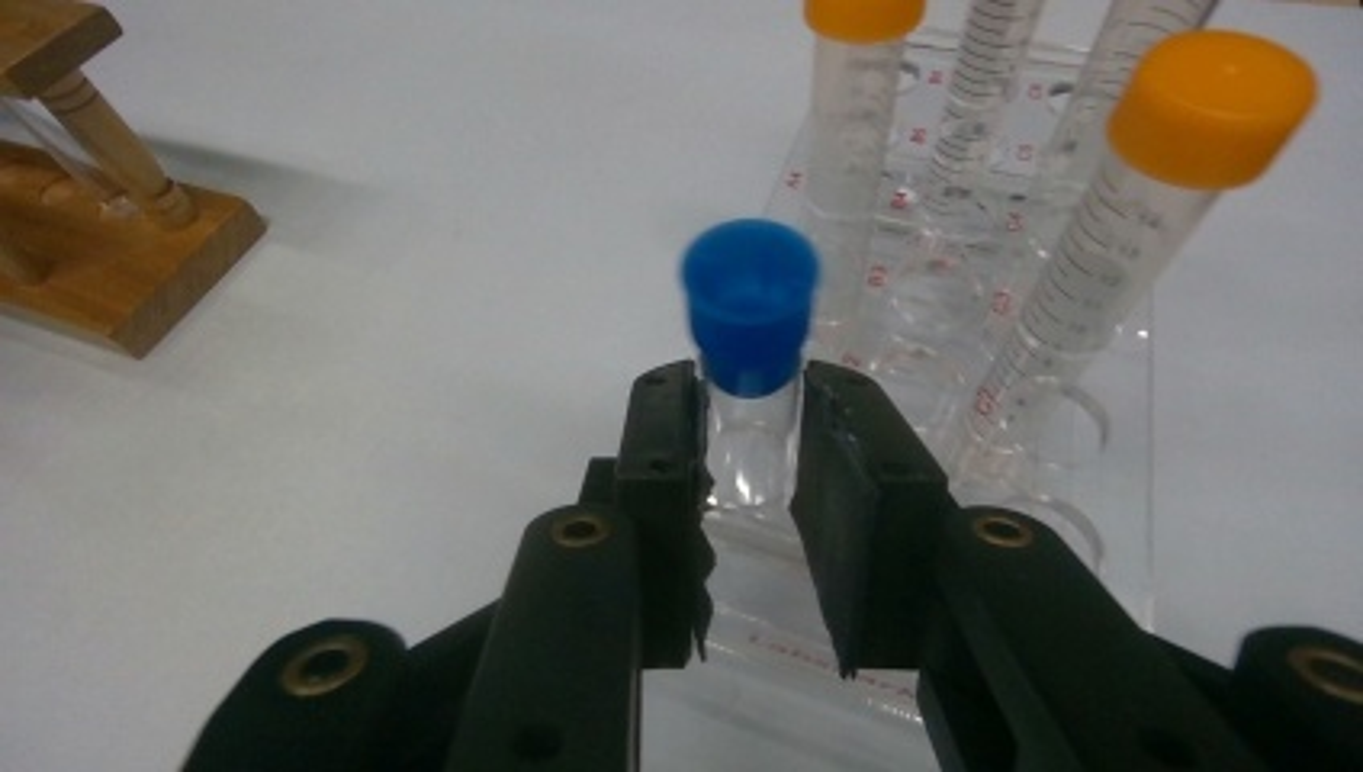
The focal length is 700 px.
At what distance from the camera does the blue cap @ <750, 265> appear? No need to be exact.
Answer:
The depth is 8 cm.
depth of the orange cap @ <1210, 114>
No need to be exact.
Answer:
The orange cap @ <1210, 114> sits about 9 cm away.
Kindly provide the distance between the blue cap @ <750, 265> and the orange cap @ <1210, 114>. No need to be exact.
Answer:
Straight line: 6 cm.
